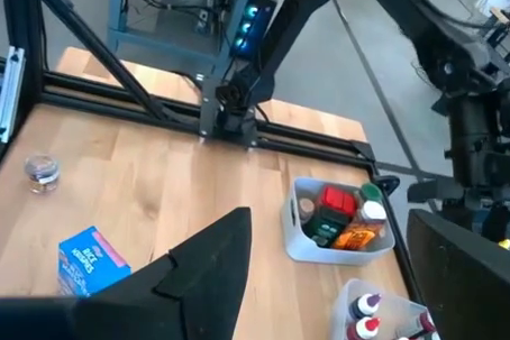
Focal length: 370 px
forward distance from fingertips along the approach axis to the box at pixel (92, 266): 23 cm.
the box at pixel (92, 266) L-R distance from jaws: 24 cm left.
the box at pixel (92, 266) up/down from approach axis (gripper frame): 19 cm down.
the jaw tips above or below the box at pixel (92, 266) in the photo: Above.
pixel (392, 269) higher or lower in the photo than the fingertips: Lower.
